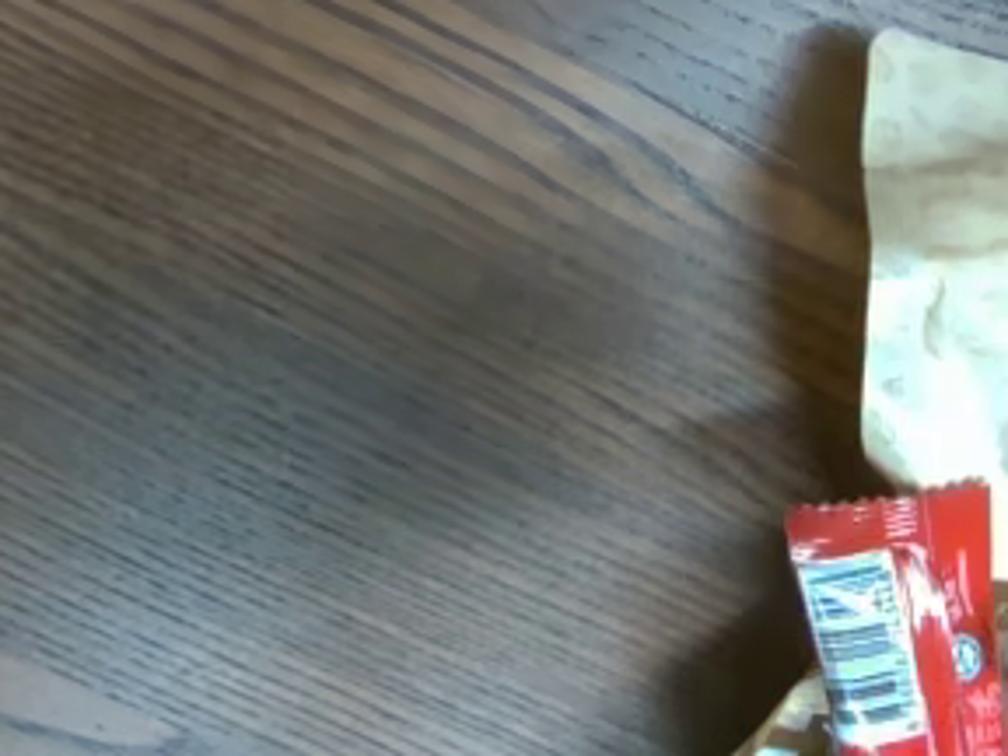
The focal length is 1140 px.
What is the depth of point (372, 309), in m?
0.221
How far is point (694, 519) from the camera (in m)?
0.234
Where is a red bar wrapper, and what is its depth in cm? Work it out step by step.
Location: (887, 554)
Opposite edges: (835, 720), (999, 703)
Size in pixels = sqrt((999 - 835)^2 + (720 - 703)^2) = 165 px
Real size ≈ 2.8 cm
Depth = focal length * real size / size in pixels = 1140 * 2.8 / 165 = 19.3 cm
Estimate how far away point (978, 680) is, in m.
0.191
